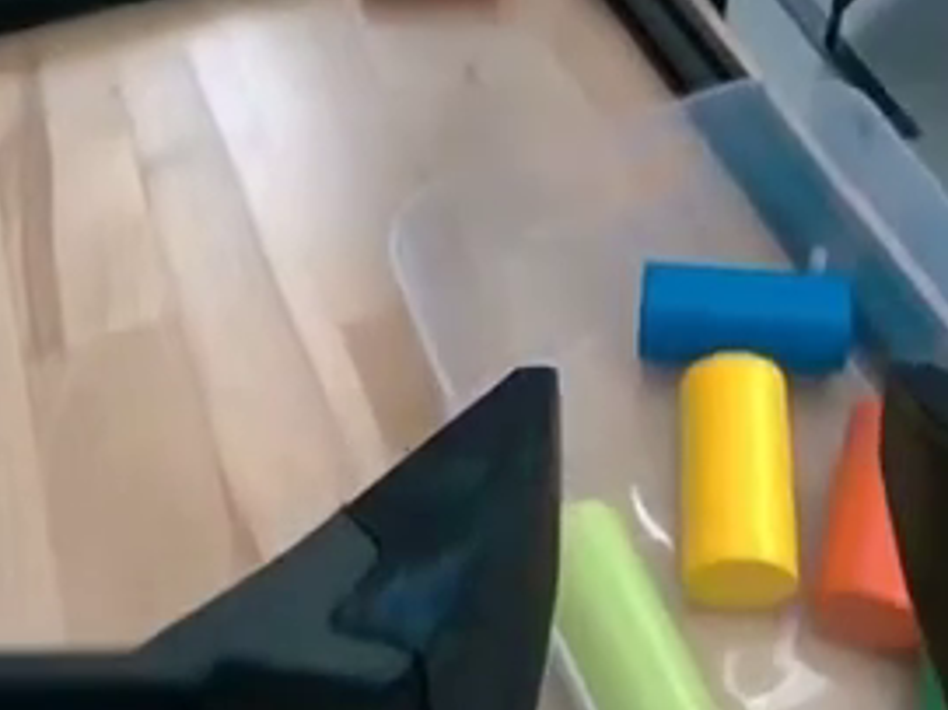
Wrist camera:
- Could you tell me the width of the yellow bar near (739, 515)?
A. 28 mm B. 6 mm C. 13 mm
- A
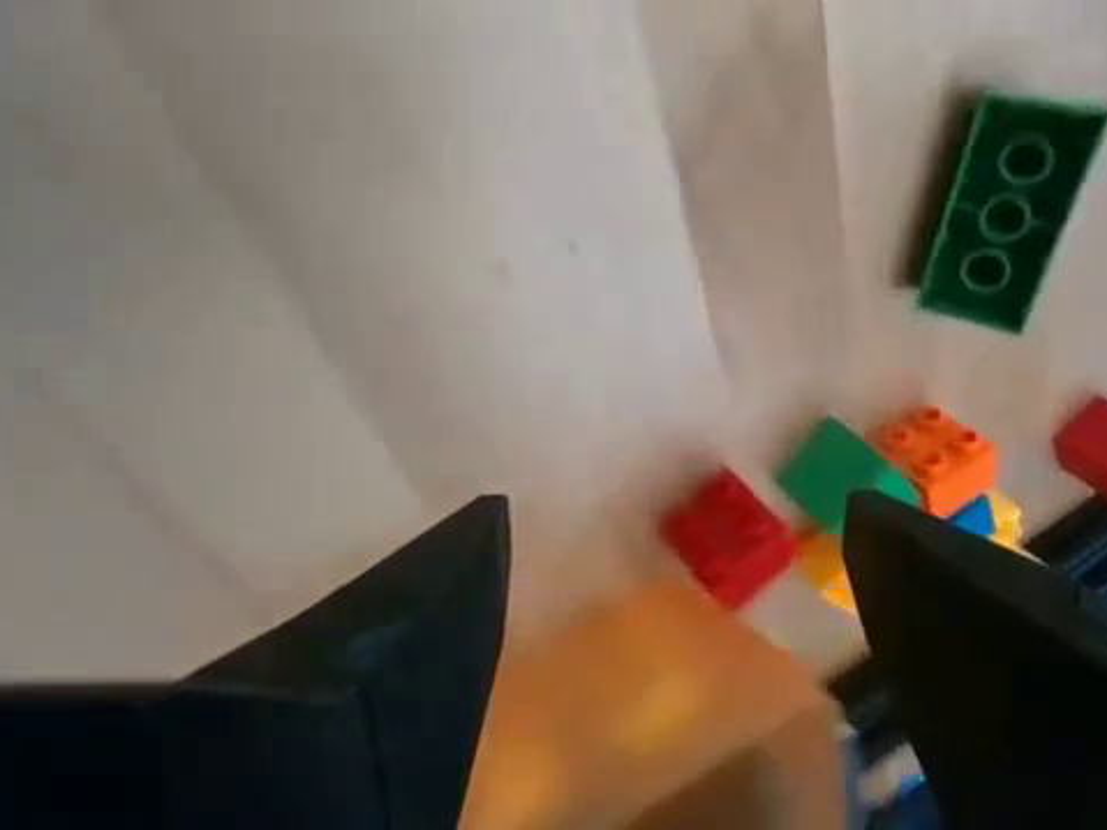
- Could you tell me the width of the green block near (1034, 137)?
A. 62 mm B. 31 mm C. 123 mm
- B
